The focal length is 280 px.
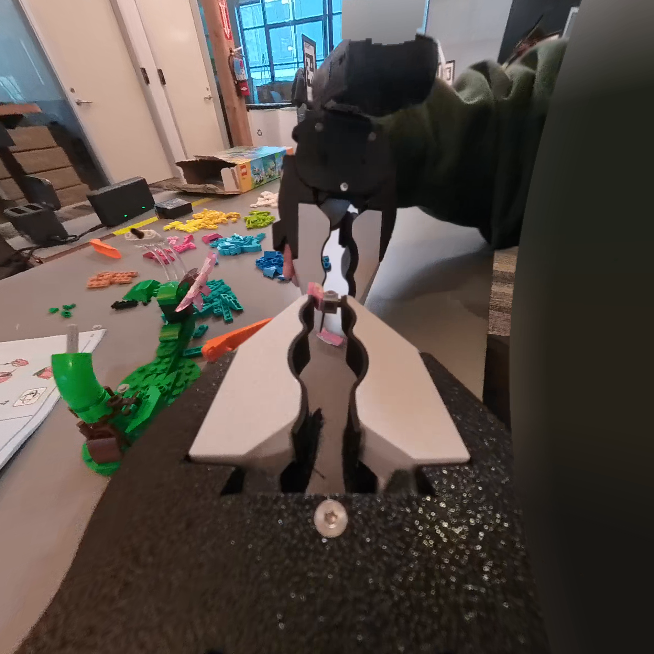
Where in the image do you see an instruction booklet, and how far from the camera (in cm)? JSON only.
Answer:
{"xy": [26, 389], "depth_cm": 22.0}

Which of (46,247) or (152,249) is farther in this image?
(46,247)

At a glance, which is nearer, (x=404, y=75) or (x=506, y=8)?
(x=404, y=75)

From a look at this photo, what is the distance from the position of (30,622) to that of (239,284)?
0.920 ft

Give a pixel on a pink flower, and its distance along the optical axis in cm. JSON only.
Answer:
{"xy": [197, 281], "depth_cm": 23.7}

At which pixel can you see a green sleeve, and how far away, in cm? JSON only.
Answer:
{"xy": [480, 156], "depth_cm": 26.4}

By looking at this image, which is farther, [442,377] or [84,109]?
[84,109]

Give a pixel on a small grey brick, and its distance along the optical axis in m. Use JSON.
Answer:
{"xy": [331, 299], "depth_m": 0.143}

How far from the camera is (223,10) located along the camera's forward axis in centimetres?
271.2

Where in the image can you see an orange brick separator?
[237,338]

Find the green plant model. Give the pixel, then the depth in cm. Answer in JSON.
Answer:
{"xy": [169, 360], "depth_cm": 22.3}

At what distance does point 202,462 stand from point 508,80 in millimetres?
361

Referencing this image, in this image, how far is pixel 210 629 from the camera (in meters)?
0.038

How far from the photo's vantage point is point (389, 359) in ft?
0.302

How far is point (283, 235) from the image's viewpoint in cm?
22.8

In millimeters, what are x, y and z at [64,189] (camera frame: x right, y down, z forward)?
(-2893, -1513, 3052)

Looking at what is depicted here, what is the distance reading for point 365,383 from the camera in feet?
0.272

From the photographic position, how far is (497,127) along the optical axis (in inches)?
9.91

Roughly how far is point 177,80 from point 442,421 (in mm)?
5445

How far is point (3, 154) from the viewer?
137.6cm

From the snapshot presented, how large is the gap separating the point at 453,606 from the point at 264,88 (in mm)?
6150

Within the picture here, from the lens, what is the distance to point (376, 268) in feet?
0.760

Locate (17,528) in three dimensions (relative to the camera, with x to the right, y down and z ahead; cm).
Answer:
(-16.4, 10.7, 14.8)
